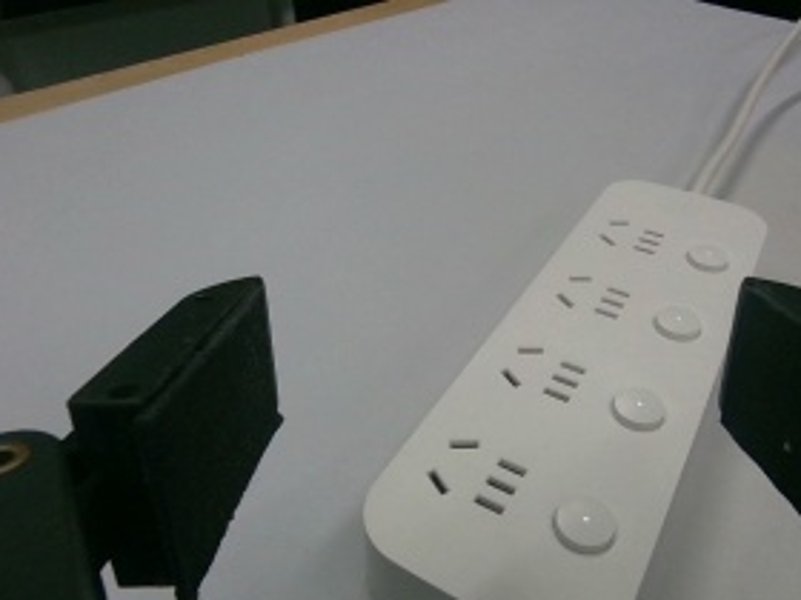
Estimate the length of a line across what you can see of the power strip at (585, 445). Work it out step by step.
Actual size ≈ 6.8 cm
Edges: (444, 394), (678, 479)
Size in the image = √((678 - 444)² + (479 - 394)²) = 249 px
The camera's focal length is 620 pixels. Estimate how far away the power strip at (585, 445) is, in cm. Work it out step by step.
Depth = focal length · actual size / size in the image = 620 · 6.8 / 249 = 16.9 cm
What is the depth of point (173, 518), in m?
0.08
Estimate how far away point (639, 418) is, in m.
0.17
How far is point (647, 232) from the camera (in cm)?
24.5
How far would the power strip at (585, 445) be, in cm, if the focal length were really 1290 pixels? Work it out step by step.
Depth = focal length · actual size / size in the image = 1290 · 6.8 / 249 = 35.2 cm
